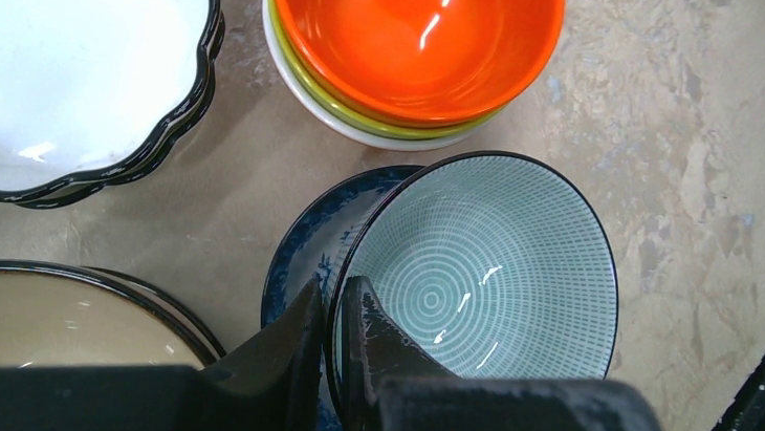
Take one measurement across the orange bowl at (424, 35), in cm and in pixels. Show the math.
True span ≈ 9.8 cm
Edges: (290, 40), (555, 40)
Span in pixels = 555 - 290 = 265 px
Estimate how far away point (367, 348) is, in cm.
8.6
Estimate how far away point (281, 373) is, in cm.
7.2
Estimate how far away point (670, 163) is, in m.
0.27
